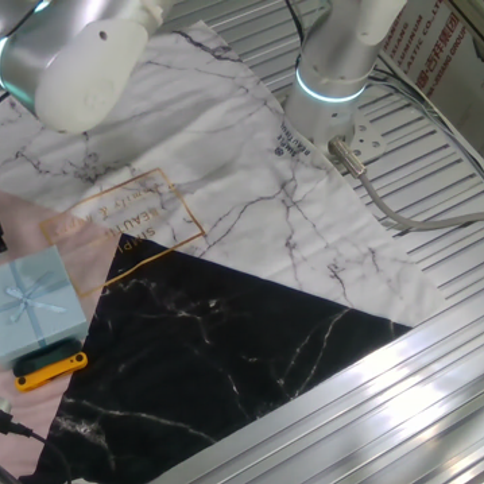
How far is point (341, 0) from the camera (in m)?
0.914
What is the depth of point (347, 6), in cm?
91.4
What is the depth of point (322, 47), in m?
1.004
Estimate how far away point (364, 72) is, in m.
1.036
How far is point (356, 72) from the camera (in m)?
1.025
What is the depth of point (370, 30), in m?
0.935
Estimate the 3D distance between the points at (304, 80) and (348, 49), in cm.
11.9
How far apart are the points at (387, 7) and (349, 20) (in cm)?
5.9
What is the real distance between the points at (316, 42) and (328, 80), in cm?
6.8
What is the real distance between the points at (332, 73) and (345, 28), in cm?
9.1
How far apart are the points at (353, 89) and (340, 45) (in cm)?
11.1
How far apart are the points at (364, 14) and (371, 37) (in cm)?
6.1
